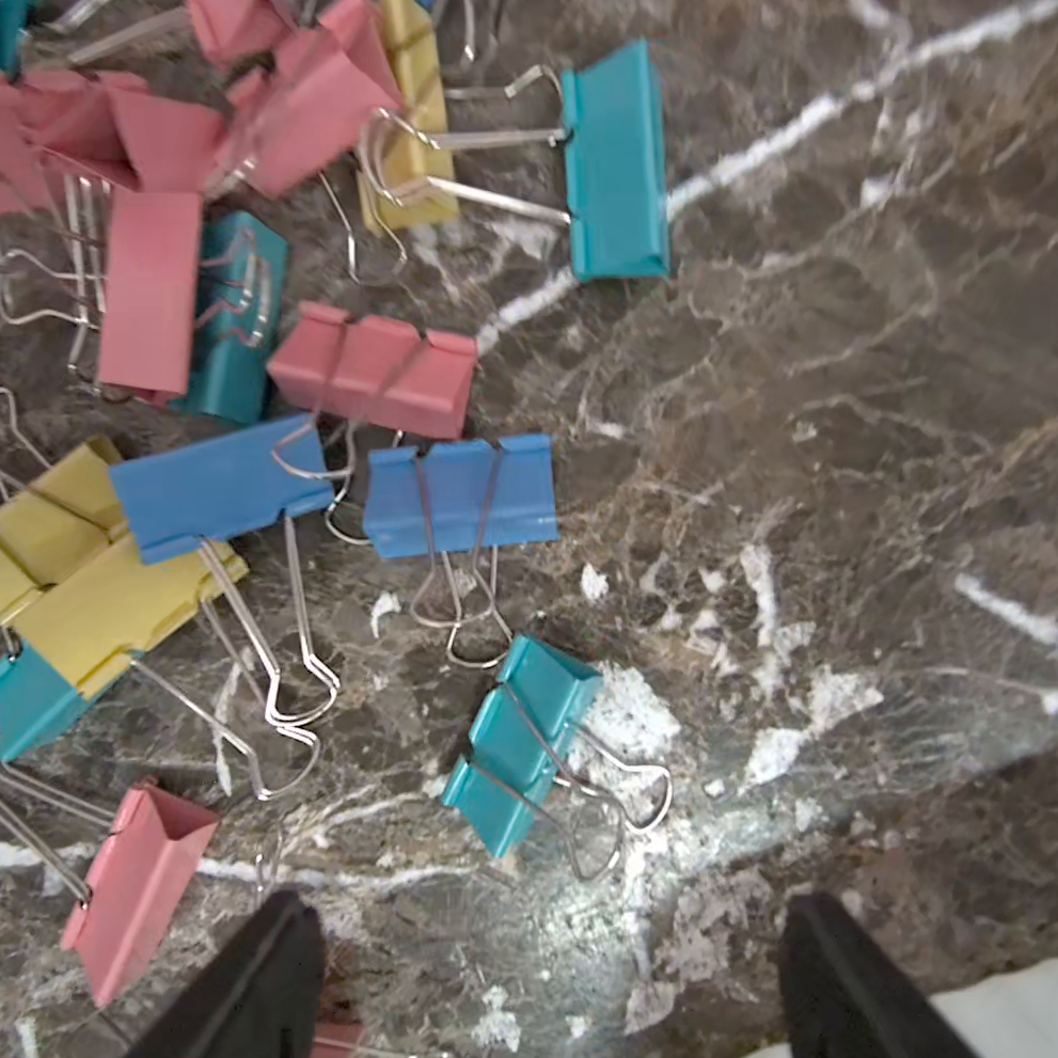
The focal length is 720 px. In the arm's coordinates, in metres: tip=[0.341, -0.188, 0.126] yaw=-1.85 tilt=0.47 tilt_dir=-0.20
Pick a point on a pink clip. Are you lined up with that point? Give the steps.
Pink clip: pixel (140, 890)
Where the gripper would land: (563, 729)
Offset right in the picture ≈ -0.117 m
Offset up in the picture ≈ -0.044 m
Picture right, in the arm's axes = (cos(yaw), sin(yaw)) = (cos(-1.85), sin(-1.85)) = (-0.276, -0.961)
Picture up, in the arm's axes = (-sin(yaw), cos(yaw)) = (0.961, -0.276)
Move = offset right × picture right + offset up × picture up = -0.117 × (-0.276, -0.961) + (-0.044) × (0.961, -0.276) = (-0.010, 0.125) m
New position = tip + move = (0.341, -0.188) + (-0.010, 0.125) = (0.331, -0.063) m
Distance to move = √((-0.010)² + 0.125²) = 0.125 m
Lined up (within 0.02 m)? 0.125 ≥ 0.02, so no
